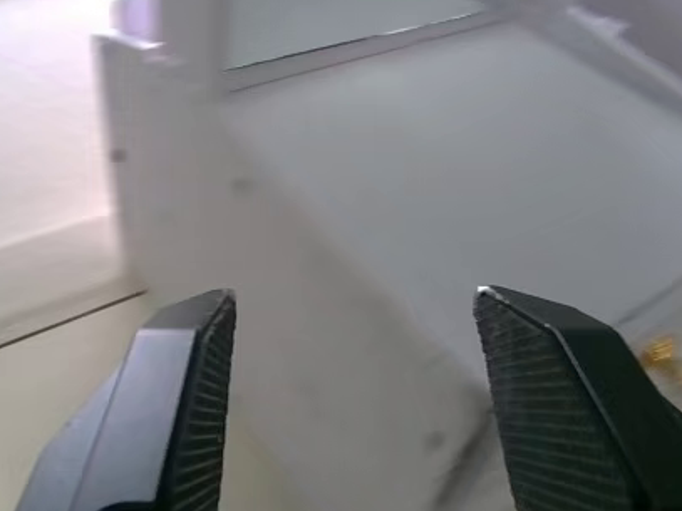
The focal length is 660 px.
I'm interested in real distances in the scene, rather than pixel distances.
**How far do you reckon the spot at pixel <537, 10> is from the spot at pixel <453, 12>? No need to be exact.**
About 4 cm.

**Which has the larger depth value, the spot at pixel <537, 10> or the spot at pixel <599, 471>?**
The spot at pixel <537, 10>.

**What's the z-distance of the spot at pixel <294, 79> from the camera? No need to be exact.**
About 21 cm.

